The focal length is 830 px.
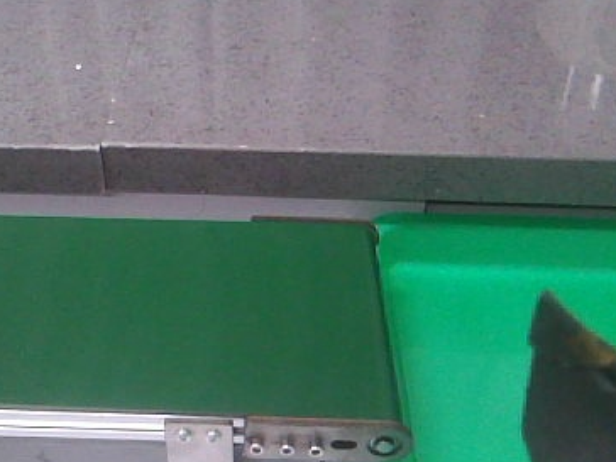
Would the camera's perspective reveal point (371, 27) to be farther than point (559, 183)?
Yes

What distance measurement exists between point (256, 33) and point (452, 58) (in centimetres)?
16.0

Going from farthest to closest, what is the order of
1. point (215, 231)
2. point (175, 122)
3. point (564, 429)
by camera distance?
point (175, 122) → point (215, 231) → point (564, 429)

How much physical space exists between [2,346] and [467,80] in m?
0.386

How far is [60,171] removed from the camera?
1.807 feet

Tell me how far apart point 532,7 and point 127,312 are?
0.475 meters

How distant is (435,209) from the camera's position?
1.975 feet

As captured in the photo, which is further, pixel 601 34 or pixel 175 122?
pixel 601 34

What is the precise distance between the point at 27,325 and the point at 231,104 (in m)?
0.225

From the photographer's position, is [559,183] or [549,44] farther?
[549,44]

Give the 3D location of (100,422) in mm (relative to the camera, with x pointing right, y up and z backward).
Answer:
(-102, -94, -412)

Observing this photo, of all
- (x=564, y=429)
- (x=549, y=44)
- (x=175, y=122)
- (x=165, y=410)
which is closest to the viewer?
(x=564, y=429)

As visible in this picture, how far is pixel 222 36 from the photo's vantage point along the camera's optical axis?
0.677 metres

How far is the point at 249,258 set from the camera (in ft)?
1.645

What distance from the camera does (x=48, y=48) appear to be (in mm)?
647

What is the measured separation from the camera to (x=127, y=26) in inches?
26.89

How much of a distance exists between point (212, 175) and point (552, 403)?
464mm

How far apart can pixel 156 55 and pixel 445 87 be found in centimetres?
22.5

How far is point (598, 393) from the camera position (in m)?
0.100

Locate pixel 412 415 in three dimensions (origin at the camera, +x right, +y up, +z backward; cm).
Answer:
(6.0, -10.8, -51.3)

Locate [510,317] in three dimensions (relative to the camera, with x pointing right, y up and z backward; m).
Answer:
(0.133, -0.056, -0.578)

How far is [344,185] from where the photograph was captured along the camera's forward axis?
1.871 feet

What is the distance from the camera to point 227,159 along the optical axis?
0.555 m
